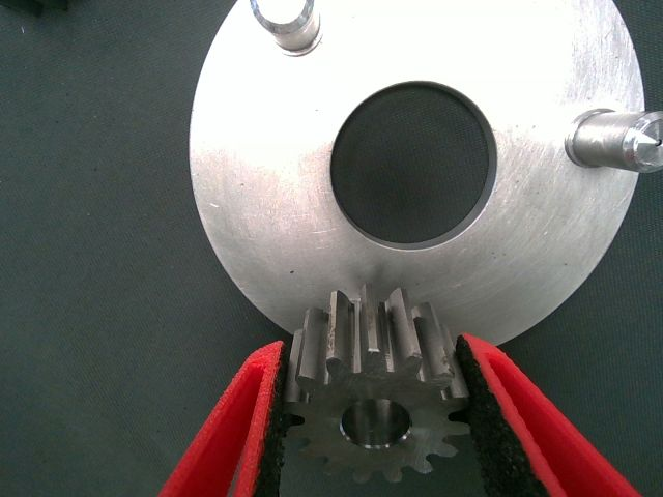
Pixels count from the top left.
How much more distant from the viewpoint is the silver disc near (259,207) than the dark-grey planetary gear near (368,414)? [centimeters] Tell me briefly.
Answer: About 4 cm further away.
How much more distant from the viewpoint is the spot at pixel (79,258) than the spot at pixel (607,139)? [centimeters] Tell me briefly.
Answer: About 4 cm further away.
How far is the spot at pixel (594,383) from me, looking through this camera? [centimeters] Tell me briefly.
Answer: The depth is 15 cm.
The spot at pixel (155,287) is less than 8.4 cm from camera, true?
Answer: no
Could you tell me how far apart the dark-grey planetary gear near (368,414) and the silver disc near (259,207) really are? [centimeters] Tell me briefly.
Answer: Somewhere around 7 cm.
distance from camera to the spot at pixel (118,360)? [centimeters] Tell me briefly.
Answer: It's about 15 cm away.
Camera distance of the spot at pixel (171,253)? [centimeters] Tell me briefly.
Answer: Roughly 14 cm.
